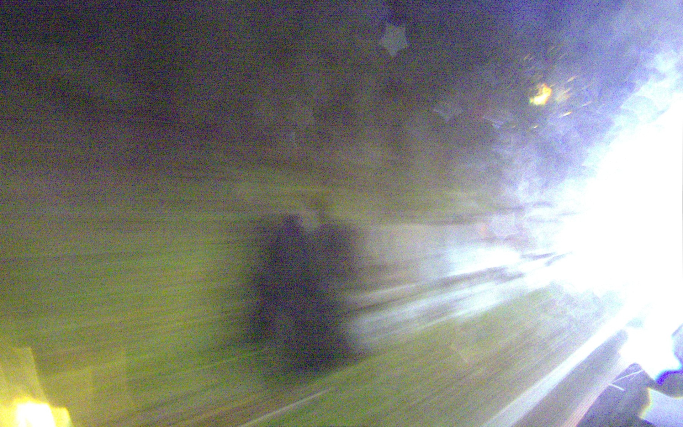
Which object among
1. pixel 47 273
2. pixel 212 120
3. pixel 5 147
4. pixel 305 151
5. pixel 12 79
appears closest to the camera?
pixel 47 273

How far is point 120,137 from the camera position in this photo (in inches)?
181

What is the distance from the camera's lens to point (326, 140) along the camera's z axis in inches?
278

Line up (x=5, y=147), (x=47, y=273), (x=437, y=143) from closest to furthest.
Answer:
(x=47, y=273) < (x=5, y=147) < (x=437, y=143)

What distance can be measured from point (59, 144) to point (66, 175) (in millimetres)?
423

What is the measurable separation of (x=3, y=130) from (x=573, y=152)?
18701 millimetres

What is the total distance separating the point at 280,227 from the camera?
14.5 feet

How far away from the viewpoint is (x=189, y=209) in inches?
173

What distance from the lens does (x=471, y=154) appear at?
10910 mm

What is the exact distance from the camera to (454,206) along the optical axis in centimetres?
734

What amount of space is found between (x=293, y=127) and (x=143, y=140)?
2686 mm

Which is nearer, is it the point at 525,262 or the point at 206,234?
the point at 206,234

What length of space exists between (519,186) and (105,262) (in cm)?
1131

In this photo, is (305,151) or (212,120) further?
(305,151)

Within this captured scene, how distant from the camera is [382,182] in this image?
22.7 feet

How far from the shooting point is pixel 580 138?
17.6 m

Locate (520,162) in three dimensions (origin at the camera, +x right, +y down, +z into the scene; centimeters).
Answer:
(711, -174, 1365)

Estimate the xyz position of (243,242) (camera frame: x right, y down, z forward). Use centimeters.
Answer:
(-117, 40, 440)

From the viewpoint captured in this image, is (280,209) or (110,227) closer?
(110,227)

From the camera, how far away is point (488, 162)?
11.6m

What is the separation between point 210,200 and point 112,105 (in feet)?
6.13

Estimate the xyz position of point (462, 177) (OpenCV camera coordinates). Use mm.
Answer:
(3260, -813, 9174)

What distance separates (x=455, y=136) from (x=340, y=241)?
26.3 feet
